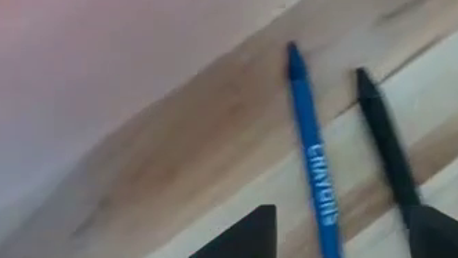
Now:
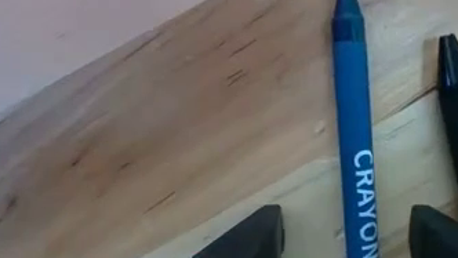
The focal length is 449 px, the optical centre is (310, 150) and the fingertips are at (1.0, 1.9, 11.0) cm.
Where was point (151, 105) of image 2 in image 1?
[183, 132]
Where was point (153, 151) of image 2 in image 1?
[187, 160]
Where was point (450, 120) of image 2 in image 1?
[370, 119]
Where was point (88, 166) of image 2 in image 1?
[148, 175]
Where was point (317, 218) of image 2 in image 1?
[292, 189]
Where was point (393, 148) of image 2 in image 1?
[336, 140]
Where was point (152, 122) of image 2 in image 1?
[185, 142]
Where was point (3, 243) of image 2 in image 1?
[100, 228]
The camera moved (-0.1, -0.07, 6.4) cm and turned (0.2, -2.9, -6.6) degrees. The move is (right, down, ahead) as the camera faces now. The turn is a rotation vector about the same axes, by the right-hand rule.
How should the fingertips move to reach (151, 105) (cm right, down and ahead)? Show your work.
Match in image 1: (183, 132)
Lens distortion: small
With the camera's turn undone = (183, 132) rotated by (-0.2, 2.9, 6.6) degrees = (210, 121)
Parallax in x = 210 - 151 = 59 px
Pixels from centre = 210 - 310 = -100 px
Depth = (focal length * move right - pixels from centre * move ahead) / parallax = (449 * (-0.1) - (-100) * 6.4) / 59 = (-44.9 - (-640)) / 59 = 595.1 / 59 = 10.1 cm
Right of the camera = (x - centre x) * depth / focal length = (151 - 310) * 10.1 / 449 = -3.6 cm
Down from the camera = (y - centre y) * depth / focal length = (105 - 150) * 10.1 / 449 = -1.0 cm
From the fingertips = (right, down, depth) - fingertips = (-3.6, -1.0, 10.1) - (1.0, 1.9, 11.0) = (-4.6, -2.9, -0.9) cm
Between the fingers? no
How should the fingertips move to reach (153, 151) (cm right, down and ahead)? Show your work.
Match in image 1: (187, 160)
Lens distortion: small
With the camera's turn undone = (187, 160) rotated by (-0.2, 2.9, 6.6) degrees = (211, 149)
Parallax in x = 211 - 153 = 58 px
Pixels from centre = 211 - 310 = -99 px
Depth = (focal length * move right - pixels from centre * move ahead) / parallax = (449 * (-0.1) - (-99) * 6.4) / 58 = (-44.9 - (-633.6)) / 58 = 588.7 / 58 = 10.2 cm
Right of the camera = (x - centre x) * depth / focal length = (153 - 310) * 10.2 / 449 = -3.6 cm
Down from the camera = (y - centre y) * depth / focal length = (151 - 150) * 10.2 / 449 = 0.0 cm
From the fingertips = (right, down, depth) - fingertips = (-3.6, 0.0, 10.2) - (1.0, 1.9, 11.0) = (-4.6, -1.9, -0.8) cm
Between the fingers? no
